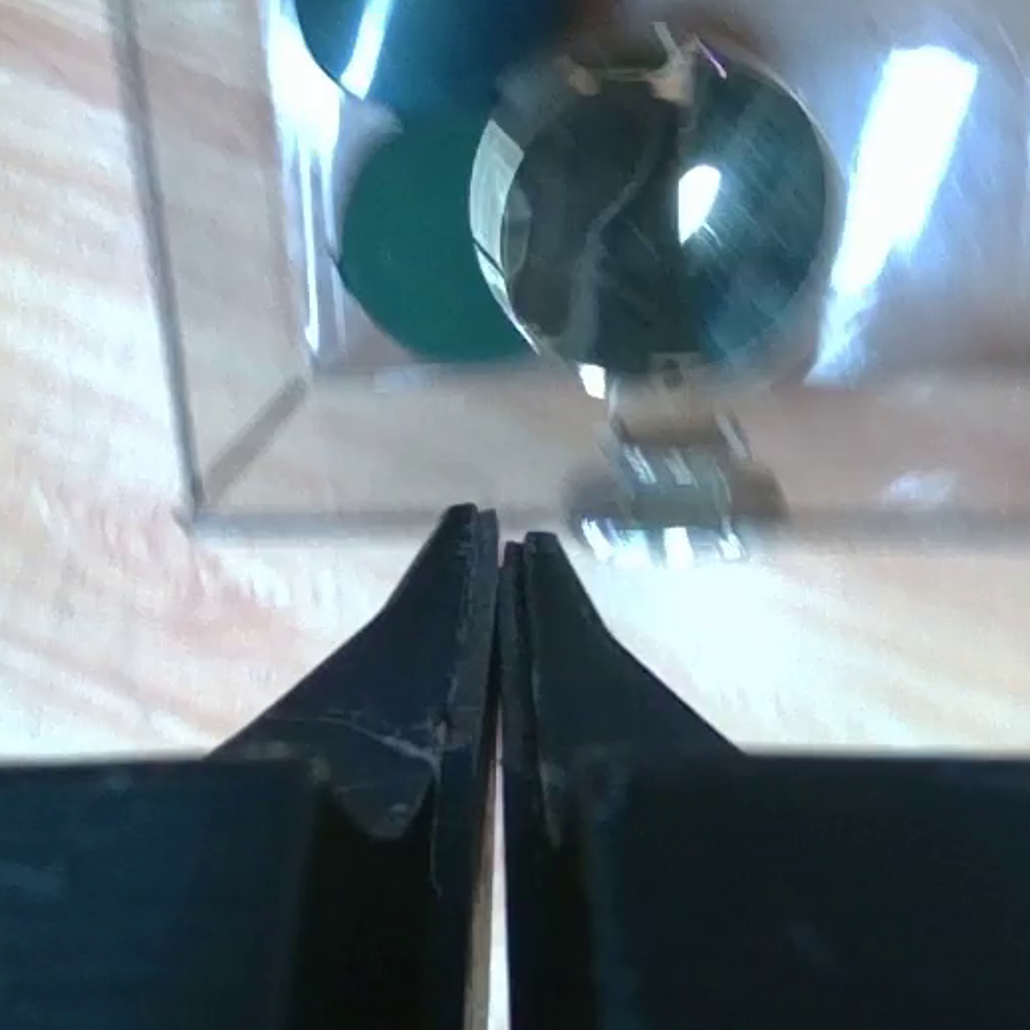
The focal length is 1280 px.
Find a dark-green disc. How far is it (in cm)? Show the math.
Position in the image: (409, 268)
Edge pixels: (399, 134), (444, 362)
Size in pixels = sqrt((444 - 399)^2 + (362 - 134)^2) = 232 px
Physical size ≈ 4.4 cm
Distance from the camera = focal length * physical size / size in pixels = 1280 * 4.4 / 232 = 24.3 cm
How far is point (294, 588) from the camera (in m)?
0.288
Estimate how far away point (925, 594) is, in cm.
26.6
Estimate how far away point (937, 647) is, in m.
0.269
